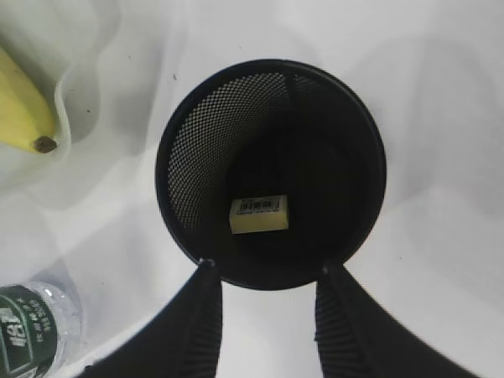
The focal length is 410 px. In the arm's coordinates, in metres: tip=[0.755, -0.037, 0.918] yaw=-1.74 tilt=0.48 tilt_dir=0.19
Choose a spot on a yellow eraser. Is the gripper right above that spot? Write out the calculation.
Yellow eraser: at (260, 214)
Going straight down, the gripper lands at: (299, 232)
Error right in the picture ≈ -0.019 m
Error up in the picture ≈ 0.012 m
Picture right, in the arm's axes = (cos(yaw), sin(yaw)) = (cos(-1.74), sin(-1.74)) = (-0.168, -0.986)
Picture up, in the arm's axes = (-sin(yaw), cos(yaw)) = (0.986, -0.168)
Move = error right × picture right + error up × picture up = -0.019 × (-0.168, -0.986) + 0.012 × (0.986, -0.168) = (0.015, 0.017) m
New position = tip + move = (0.755, -0.037) + (0.015, 0.017) = (0.770, -0.020) m
Distance to move = √(0.015² + 0.017²) = 0.023 m
Lined up (within 0.02 m)? 0.023 ≥ 0.02, so no
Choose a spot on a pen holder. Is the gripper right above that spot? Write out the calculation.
Pen holder: at (181, 138)
Going straight down, the gripper lands at: (299, 232)
Error right in the picture ≈ -0.038 m
Error up in the picture ≈ 0.044 m
Picture right, in the arm's axes = (cos(yaw), sin(yaw)) = (cos(-1.74), sin(-1.74)) = (-0.168, -0.986)
Picture up, in the arm's axes = (-sin(yaw), cos(yaw)) = (0.986, -0.168)
Move = error right × picture right + error up × picture up = -0.038 × (-0.168, -0.986) + 0.044 × (0.986, -0.168) = (0.050, 0.030) m
New position = tip + move = (0.755, -0.037) + (0.050, 0.030) = (0.805, -0.007) m
Distance to move = √(0.050² + 0.030²) = 0.058 m
Lined up (within 0.02 m)? 0.058 ≥ 0.02, so no
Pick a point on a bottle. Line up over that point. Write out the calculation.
Bottle: at (29, 336)
Going straight down, the gripper lands at: (299, 232)
Error right in the picture ≈ -0.135 m
Error up in the picture ≈ -0.049 m
Picture right, in the arm's axes = (cos(yaw), sin(yaw)) = (cos(-1.74), sin(-1.74)) = (-0.168, -0.986)
Picture up, in the arm's axes = (-sin(yaw), cos(yaw)) = (0.986, -0.168)
Move = error right × picture right + error up × picture up = -0.135 × (-0.168, -0.986) + (-0.049) × (0.986, -0.168) = (-0.026, 0.141) m
New position = tip + move = (0.755, -0.037) + (-0.026, 0.141) = (0.729, 0.104) m
Distance to move = √((-0.026)² + 0.141²) = 0.143 m
Lined up before moving (within 0.02 m)? 0.143 ≥ 0.02, so no
